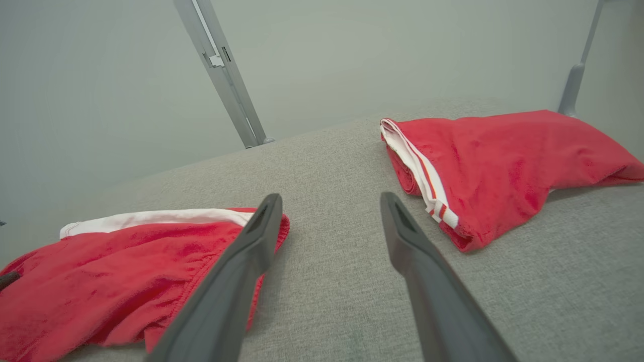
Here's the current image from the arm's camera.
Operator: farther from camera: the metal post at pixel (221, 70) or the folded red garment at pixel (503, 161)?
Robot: The metal post.
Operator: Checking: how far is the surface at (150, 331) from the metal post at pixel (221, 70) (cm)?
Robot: ~57.8 centimeters.
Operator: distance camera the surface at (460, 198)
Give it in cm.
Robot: ~20.3 centimeters.
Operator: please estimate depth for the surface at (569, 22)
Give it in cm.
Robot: ~60.4 centimeters.
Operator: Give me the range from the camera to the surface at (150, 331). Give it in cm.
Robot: ~18.1 centimeters.
